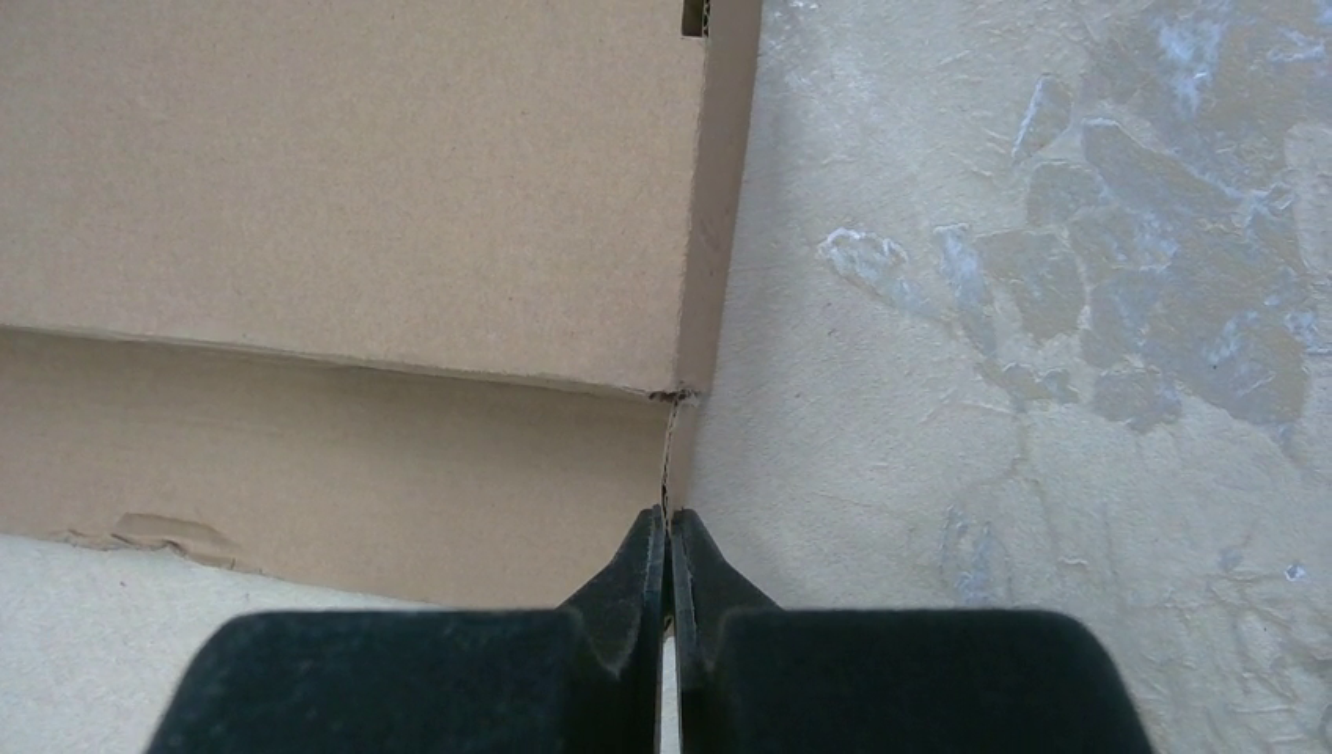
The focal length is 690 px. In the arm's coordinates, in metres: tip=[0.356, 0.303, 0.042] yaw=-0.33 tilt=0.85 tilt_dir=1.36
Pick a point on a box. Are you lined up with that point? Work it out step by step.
Box: at (368, 211)
Going straight down, the gripper lands at: (683, 493)
Gap right in the picture ≈ -0.053 m
Gap up in the picture ≈ 0.058 m
Picture right, in the arm's axes = (cos(yaw), sin(yaw)) = (cos(-0.33), sin(-0.33)) = (0.946, -0.324)
Picture up, in the arm's axes = (-sin(yaw), cos(yaw)) = (0.324, 0.946)
Move = gap right × picture right + gap up × picture up = -0.053 × (0.946, -0.324) + 0.058 × (0.324, 0.946) = (-0.031, 0.072) m
New position = tip + move = (0.356, 0.303) + (-0.031, 0.072) = (0.325, 0.375) m
Distance to move = √((-0.031)² + 0.072²) = 0.078 m
Lined up (within 0.02 m)? 0.078 ≥ 0.02, so no
